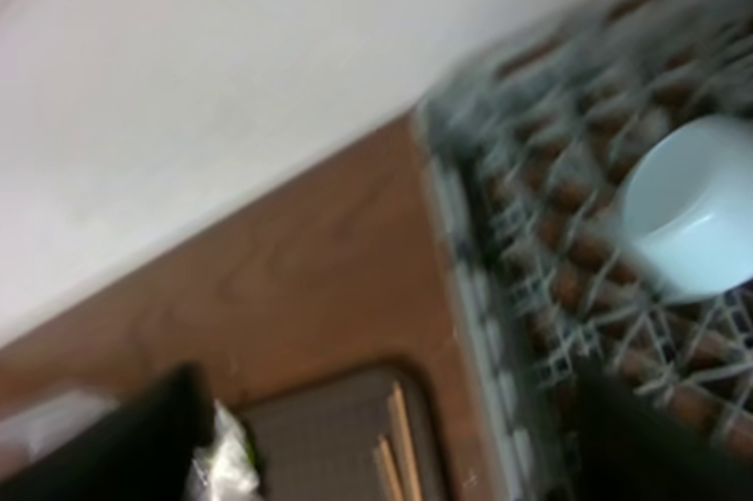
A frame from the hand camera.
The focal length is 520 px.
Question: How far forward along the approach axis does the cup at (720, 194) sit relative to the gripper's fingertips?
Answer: About 8.0 in.

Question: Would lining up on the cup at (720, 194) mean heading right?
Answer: yes

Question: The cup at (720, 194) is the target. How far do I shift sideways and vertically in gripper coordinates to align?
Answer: Right by 7.8 in, then down by 1.7 in.

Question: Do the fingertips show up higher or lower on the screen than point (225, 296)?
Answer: Lower.

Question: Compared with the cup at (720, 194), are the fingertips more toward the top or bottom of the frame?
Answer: Bottom.

